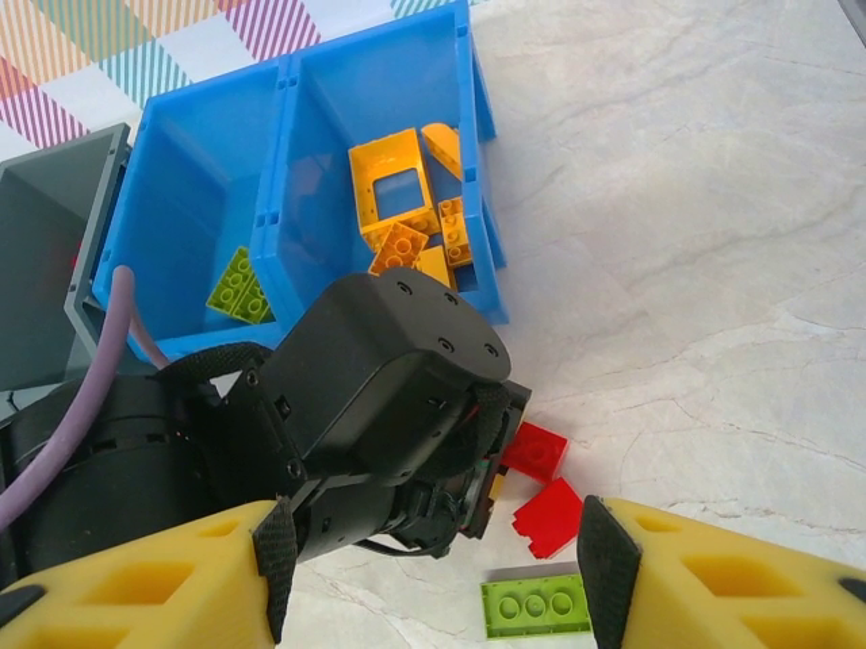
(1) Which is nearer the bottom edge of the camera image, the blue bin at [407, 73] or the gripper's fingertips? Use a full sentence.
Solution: The gripper's fingertips are closer to the bottom edge than the blue bin at [407, 73].
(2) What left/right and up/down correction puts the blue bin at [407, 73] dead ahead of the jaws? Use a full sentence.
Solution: Aiming the tool tip at the blue bin at [407, 73] without moving forward requires 2.0 centimetres to the left and 6.7 centimetres up.
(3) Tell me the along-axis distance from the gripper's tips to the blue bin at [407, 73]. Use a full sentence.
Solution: Measured along the approach axis, the fingertips are short of the blue bin at [407, 73] by 43.2 centimetres.
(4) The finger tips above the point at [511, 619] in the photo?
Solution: Yes.
